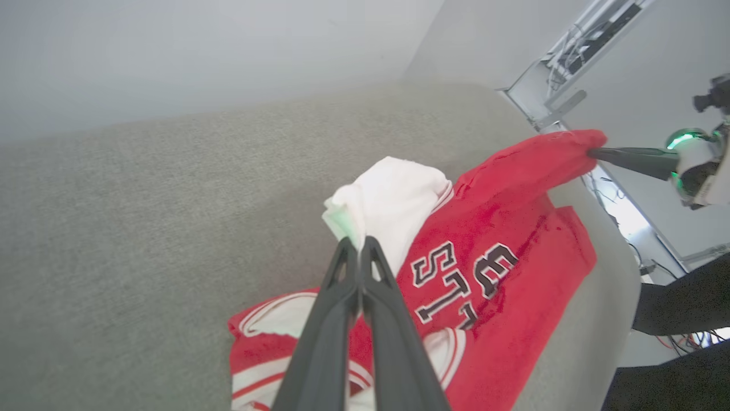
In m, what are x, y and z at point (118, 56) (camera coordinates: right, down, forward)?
(-0.272, -0.155, 0.298)

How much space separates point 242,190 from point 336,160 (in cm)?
10.5

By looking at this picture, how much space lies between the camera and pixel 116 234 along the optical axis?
211 mm

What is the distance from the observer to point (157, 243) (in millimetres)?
218

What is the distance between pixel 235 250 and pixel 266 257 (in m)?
0.03

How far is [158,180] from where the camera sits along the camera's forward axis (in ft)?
0.81

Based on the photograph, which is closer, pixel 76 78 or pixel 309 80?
pixel 76 78

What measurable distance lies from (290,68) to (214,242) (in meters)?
0.31

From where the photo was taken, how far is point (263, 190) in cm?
27.7

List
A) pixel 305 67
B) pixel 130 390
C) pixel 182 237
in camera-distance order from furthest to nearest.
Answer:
1. pixel 305 67
2. pixel 182 237
3. pixel 130 390

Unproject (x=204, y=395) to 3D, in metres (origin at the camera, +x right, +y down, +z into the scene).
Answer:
(-0.104, 0.129, 0.176)

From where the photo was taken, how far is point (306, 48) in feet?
1.37

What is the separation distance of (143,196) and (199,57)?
0.681ft

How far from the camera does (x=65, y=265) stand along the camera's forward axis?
0.618ft

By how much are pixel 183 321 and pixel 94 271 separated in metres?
0.07

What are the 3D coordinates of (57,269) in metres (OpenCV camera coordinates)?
(-0.214, 0.051, 0.185)

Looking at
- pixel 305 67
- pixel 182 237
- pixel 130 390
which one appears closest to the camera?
pixel 130 390

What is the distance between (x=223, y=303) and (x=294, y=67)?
0.36 meters

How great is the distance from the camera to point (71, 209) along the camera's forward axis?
0.690ft

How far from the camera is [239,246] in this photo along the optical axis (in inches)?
9.34

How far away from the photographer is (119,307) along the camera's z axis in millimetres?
186

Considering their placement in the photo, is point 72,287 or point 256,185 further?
point 256,185

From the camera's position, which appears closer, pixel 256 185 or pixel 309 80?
pixel 256 185
